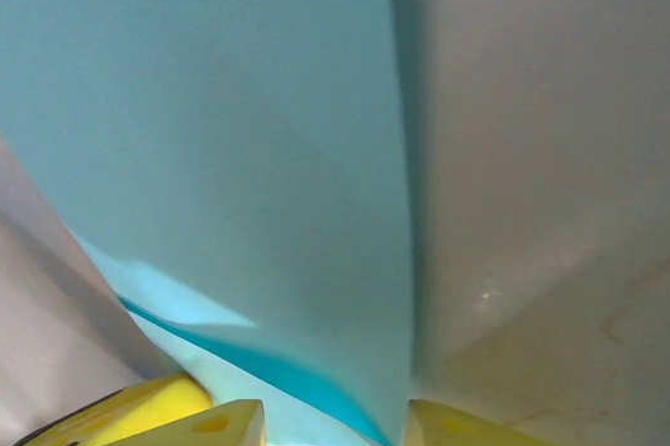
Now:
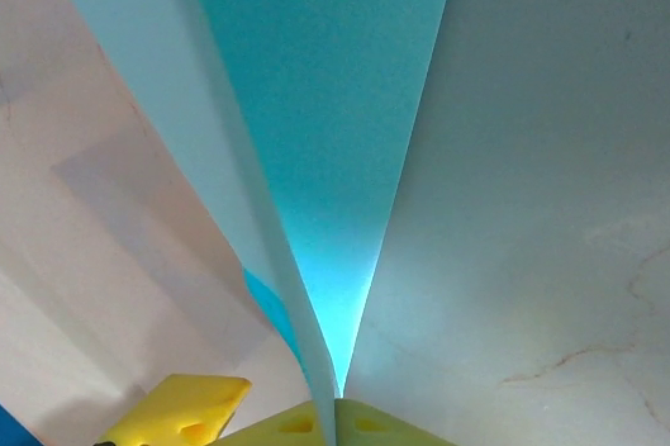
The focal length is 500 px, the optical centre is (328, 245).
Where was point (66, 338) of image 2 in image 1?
out of view
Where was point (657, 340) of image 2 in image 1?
[647, 407]
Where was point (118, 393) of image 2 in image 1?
[18, 426]
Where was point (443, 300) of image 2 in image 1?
[345, 335]
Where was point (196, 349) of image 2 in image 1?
[85, 381]
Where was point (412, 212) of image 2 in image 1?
[294, 204]
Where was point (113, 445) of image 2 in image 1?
moved
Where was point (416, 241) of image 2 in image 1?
[303, 249]
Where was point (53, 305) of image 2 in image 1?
out of view
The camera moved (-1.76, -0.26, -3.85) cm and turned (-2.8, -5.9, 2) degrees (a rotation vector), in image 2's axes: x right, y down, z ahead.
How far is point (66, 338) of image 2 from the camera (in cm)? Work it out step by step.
Same point in image 1: out of view, so can't triangulate
Depth by eye ~ 68.9 cm
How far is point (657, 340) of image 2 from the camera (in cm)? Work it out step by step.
Same point in image 1: (647, 407)
Lens distortion: small
Corrected for the turn = (647, 407) rotated by (2.8, 5.9, -2) degrees = (725, 379)
Disparity in x = 725 - 657 = 68 px
Pixels from centre = 725 - 328 = 397 px
Depth = (focal length * move right - pixels from centre * move ahead) / disparity = (500 * (-1.76) - 397 * (-3.85)) / 68 = (-880 - (-1528.45)) / 68 = 648.45 / 68 = 9.5 cm
